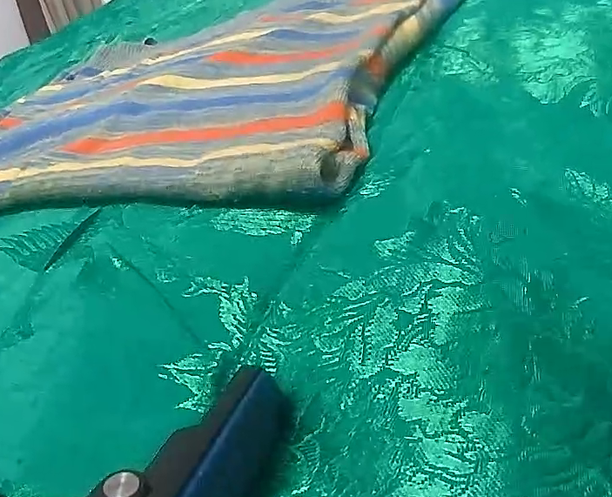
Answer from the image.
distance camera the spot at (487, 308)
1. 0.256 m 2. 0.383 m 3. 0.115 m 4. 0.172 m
3
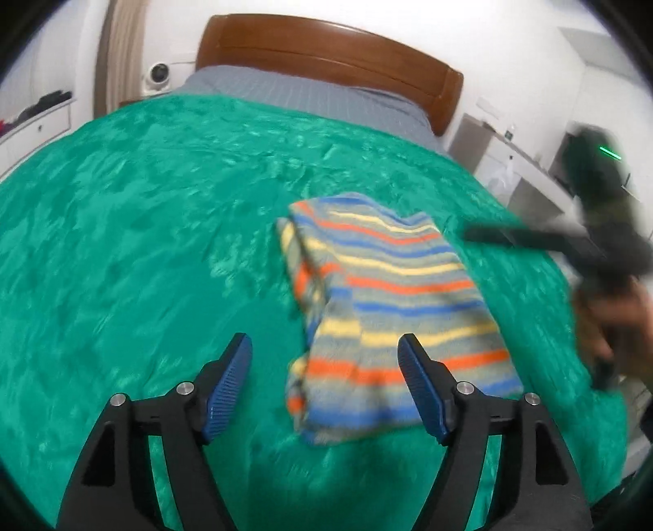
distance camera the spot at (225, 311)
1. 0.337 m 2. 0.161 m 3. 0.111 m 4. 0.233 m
2
